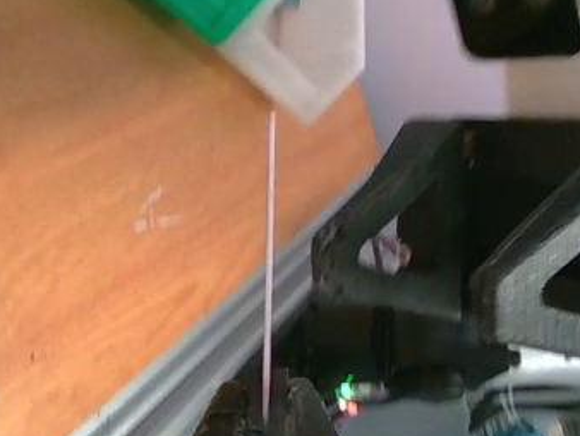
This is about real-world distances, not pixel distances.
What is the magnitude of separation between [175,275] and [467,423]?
513 millimetres

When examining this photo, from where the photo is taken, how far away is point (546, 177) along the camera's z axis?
0.672ft

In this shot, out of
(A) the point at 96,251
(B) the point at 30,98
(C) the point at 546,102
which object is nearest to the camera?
(C) the point at 546,102

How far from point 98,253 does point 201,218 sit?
0.097 metres

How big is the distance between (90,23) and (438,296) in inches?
10.91

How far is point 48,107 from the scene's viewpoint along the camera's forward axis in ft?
1.160

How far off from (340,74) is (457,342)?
22.3cm

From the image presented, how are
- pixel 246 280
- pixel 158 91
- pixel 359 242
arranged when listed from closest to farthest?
pixel 359 242, pixel 158 91, pixel 246 280

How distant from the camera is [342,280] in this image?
0.594ft

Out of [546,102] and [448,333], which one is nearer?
[546,102]

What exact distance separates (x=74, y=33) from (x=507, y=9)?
26.4 centimetres

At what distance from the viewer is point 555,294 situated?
7.92 inches

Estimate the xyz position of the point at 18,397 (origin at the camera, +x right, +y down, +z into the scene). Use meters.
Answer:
(-0.128, 0.084, 0.314)

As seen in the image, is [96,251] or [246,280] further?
[246,280]

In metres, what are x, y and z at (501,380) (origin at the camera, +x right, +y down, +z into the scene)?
(0.135, 0.103, 0.441)

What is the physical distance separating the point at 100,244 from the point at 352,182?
339mm

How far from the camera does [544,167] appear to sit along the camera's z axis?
0.670ft

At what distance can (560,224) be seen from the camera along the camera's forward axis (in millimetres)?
150

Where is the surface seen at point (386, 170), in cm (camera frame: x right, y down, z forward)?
(2.8, -1.4, 19.7)

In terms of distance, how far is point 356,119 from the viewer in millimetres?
696

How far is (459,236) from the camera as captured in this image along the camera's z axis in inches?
8.73

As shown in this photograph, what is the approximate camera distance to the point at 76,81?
1.224 ft

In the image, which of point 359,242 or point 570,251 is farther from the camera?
point 359,242
